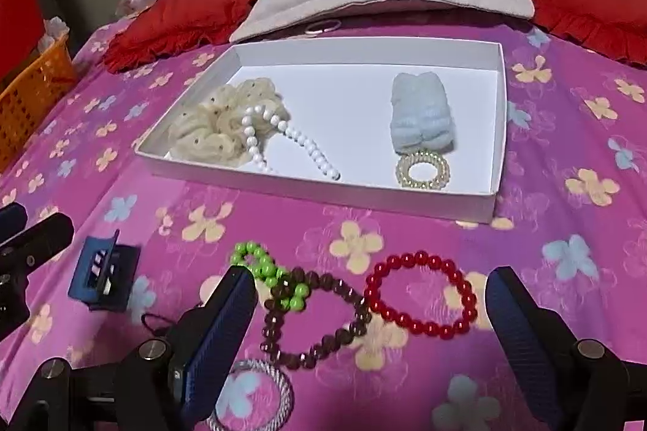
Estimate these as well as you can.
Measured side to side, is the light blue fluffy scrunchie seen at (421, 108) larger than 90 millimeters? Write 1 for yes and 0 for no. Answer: 0
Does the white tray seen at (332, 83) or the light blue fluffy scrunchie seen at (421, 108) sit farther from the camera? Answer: white tray
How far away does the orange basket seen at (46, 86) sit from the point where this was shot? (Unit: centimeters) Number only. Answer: 50.1
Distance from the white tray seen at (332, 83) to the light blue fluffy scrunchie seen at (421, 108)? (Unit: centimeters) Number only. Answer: 14.9
